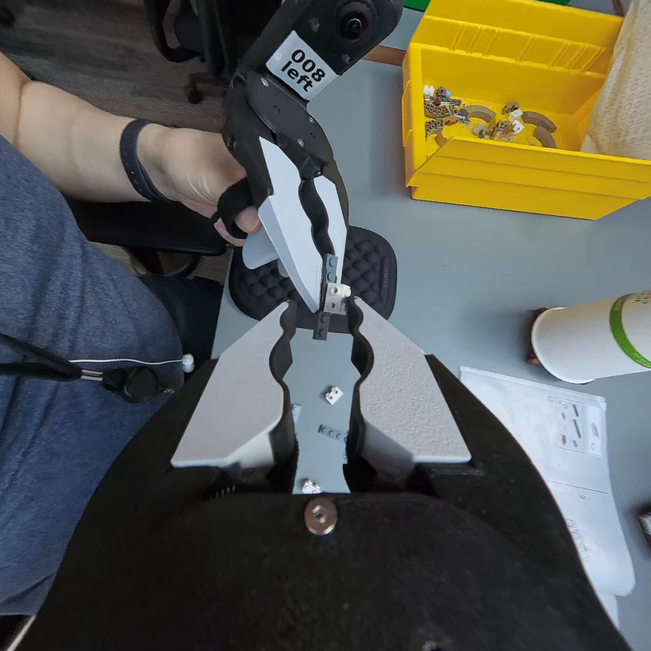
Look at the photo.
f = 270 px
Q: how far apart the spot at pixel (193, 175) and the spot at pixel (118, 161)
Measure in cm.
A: 11.9 cm or so.
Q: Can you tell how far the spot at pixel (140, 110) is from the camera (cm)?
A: It's 119.0 cm away.
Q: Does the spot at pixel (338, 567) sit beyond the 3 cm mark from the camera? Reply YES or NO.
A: YES
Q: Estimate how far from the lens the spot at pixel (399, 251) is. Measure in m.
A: Close to 0.336 m.
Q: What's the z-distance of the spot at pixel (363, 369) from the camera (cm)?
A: It's 10.1 cm away.
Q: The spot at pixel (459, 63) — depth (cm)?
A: About 36.4 cm from the camera.
